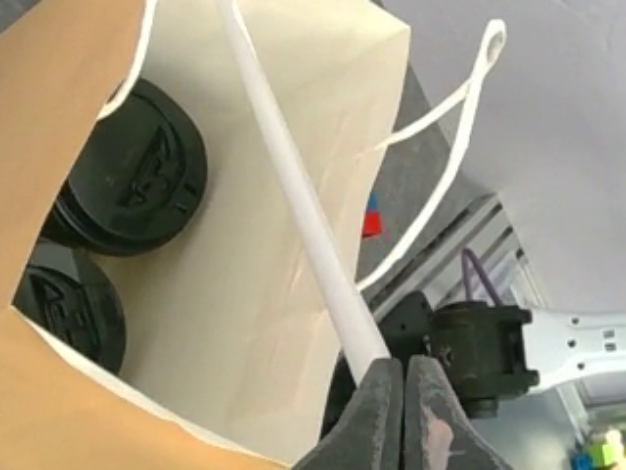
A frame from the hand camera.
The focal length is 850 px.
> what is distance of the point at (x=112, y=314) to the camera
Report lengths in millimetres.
approx. 397 millimetres
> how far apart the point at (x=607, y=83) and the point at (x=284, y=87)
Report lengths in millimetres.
approx. 496 millimetres
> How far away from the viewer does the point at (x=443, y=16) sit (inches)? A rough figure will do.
approx. 35 inches
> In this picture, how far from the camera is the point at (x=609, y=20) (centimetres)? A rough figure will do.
approx. 79 centimetres
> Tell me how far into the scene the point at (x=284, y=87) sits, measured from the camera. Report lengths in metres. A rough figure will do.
approx. 0.43 metres
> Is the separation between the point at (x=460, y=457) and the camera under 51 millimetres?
no
